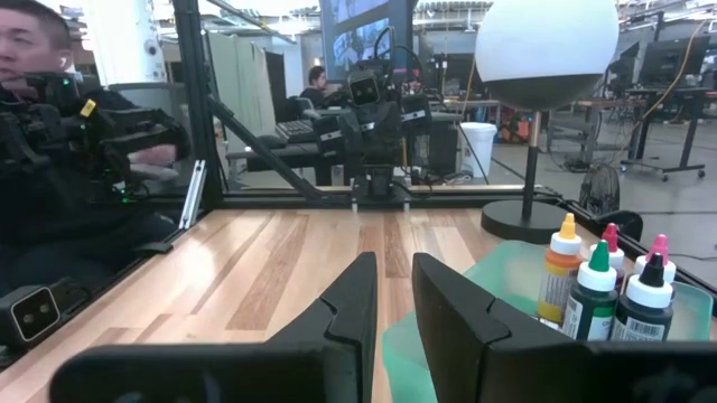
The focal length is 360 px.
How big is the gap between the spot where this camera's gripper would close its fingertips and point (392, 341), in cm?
20.2

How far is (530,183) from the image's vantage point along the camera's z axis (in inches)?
24.73

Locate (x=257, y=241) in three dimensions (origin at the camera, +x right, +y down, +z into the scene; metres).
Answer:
(-0.175, 0.064, 0.625)

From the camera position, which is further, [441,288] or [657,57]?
[657,57]

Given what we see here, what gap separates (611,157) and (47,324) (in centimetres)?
549.9

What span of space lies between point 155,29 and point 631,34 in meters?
5.256

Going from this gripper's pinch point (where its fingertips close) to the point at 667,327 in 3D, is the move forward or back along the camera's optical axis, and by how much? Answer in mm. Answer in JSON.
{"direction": "forward", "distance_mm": 169}

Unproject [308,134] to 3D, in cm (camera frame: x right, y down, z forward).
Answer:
(-16.9, -23.2, 122.3)

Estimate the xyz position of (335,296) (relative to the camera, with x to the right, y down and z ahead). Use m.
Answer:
(-0.005, 0.019, 0.076)

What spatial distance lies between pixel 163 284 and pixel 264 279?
13.6 centimetres

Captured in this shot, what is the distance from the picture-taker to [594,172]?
2451mm

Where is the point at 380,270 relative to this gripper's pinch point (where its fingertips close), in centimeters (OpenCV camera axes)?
(2.0, 7.5, 40.6)

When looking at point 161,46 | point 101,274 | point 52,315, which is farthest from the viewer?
point 161,46

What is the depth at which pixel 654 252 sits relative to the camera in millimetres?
290

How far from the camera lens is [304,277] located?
0.502 m

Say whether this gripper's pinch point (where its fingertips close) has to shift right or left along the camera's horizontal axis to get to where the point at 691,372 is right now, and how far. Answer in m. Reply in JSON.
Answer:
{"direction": "right", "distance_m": 0.022}

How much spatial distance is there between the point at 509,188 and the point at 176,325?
2.317ft

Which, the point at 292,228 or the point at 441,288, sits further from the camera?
the point at 292,228

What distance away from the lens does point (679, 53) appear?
12.774 ft

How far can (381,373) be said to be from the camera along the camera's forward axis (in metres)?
0.331

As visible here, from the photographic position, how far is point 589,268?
1.008 feet

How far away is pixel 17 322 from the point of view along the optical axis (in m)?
0.354

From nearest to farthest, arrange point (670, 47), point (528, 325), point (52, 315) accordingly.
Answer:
point (528, 325), point (52, 315), point (670, 47)

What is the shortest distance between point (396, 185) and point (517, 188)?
10.85 inches

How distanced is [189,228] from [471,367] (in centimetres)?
70.7

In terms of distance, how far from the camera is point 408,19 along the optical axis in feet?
3.164

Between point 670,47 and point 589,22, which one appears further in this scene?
point 670,47
